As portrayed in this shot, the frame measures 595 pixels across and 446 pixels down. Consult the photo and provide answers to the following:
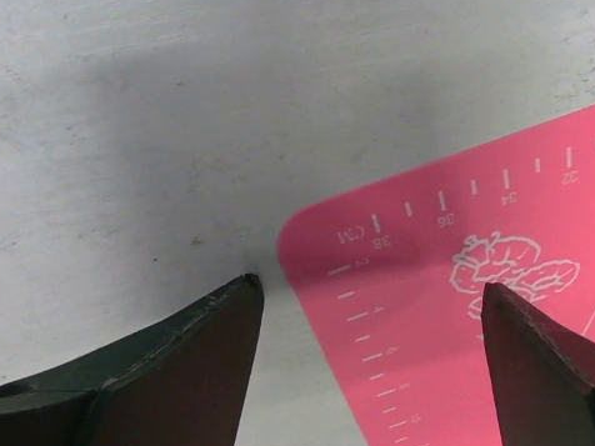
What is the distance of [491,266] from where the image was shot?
160 mm

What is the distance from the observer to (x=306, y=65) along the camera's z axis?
0.405 ft

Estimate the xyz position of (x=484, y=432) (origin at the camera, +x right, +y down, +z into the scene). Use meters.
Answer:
(0.074, 0.084, 0.205)

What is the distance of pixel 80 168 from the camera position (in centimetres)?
13.2

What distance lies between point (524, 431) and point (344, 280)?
7.1 cm

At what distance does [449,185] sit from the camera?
0.143m

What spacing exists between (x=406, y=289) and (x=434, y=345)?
0.092 ft

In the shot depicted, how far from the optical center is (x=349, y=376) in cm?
17.9

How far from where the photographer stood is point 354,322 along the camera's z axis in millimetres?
166

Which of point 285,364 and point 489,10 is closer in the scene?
point 489,10

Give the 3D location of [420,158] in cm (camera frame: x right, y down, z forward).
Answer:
(3.2, -1.7, 13.8)

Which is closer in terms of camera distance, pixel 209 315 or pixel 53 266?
pixel 209 315

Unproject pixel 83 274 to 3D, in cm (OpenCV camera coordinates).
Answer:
(-5.3, 1.3, 14.7)

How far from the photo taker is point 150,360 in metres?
0.092

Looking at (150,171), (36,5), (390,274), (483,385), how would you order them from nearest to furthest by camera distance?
1. (36,5)
2. (150,171)
3. (390,274)
4. (483,385)

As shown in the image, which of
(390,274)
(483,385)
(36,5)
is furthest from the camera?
(483,385)

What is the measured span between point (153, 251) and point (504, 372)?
3.59 inches

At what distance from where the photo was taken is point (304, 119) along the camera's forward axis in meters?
0.130

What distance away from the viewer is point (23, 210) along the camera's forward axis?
0.445ft

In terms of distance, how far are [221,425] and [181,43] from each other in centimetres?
8.3

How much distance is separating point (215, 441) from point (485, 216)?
0.302 feet

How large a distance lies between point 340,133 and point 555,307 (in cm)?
10.1

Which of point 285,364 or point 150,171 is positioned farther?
point 285,364
